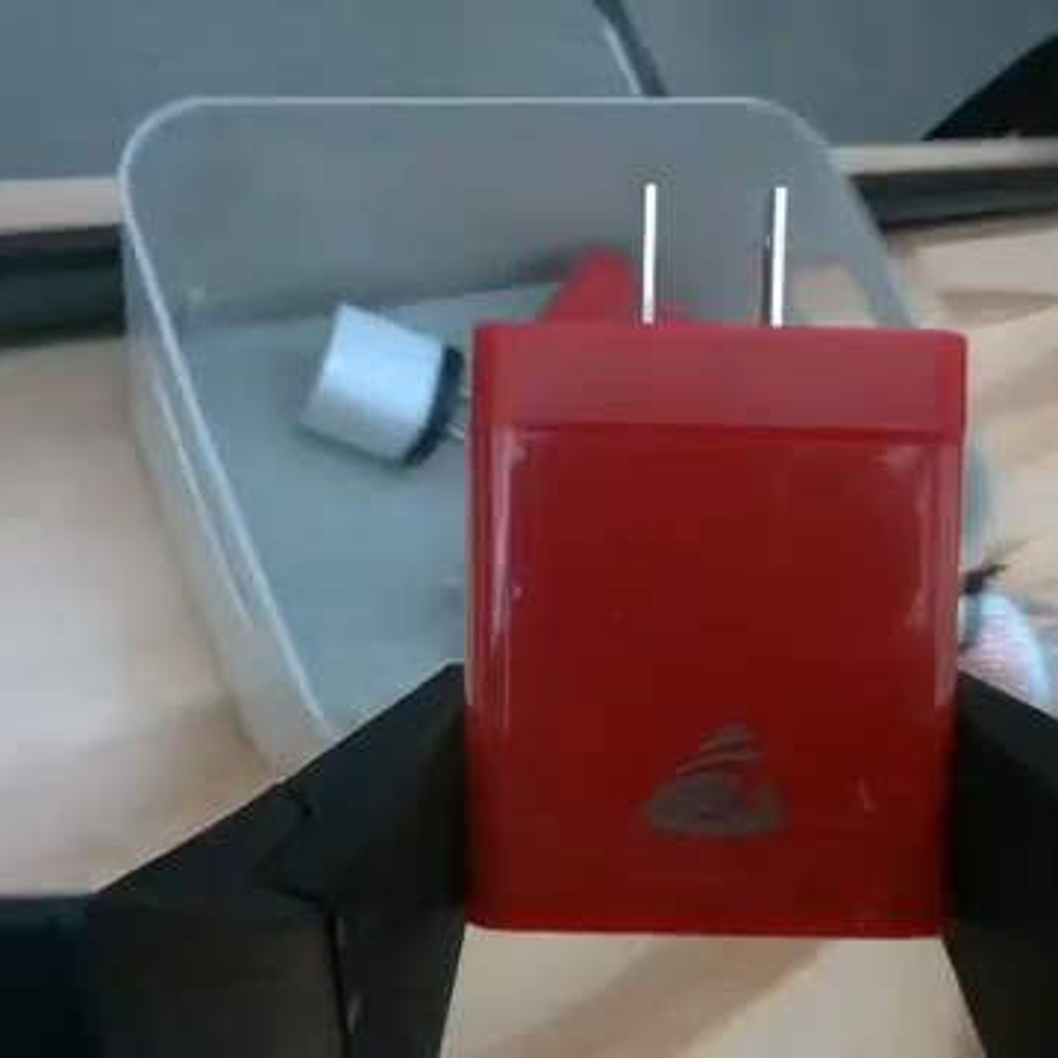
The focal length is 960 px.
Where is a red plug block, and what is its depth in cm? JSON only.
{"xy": [718, 465], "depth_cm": 8.2}
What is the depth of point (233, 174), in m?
0.199
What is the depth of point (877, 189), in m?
0.413
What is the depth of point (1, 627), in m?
0.208
